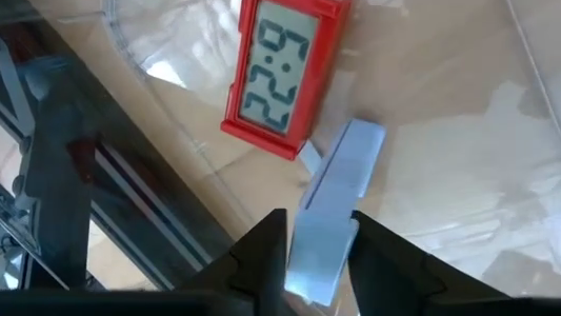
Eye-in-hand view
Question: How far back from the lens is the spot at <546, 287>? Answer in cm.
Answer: 14.7 cm

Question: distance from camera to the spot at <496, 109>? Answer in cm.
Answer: 12.0 cm

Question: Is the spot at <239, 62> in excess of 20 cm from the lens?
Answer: No

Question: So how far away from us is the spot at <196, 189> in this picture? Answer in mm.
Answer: 201 mm

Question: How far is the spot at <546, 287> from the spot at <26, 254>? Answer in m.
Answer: 0.215 m

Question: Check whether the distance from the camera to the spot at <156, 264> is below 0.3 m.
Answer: Yes

